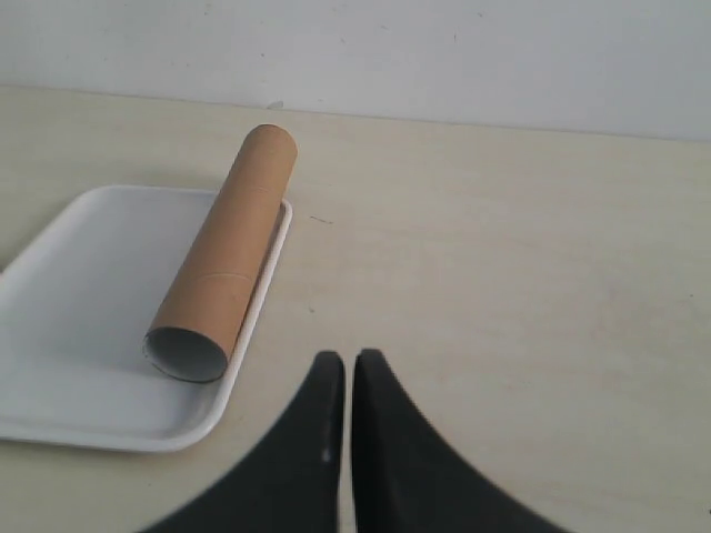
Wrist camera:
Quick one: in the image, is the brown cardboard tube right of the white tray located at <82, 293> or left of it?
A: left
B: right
B
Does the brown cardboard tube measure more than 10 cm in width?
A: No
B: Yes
A
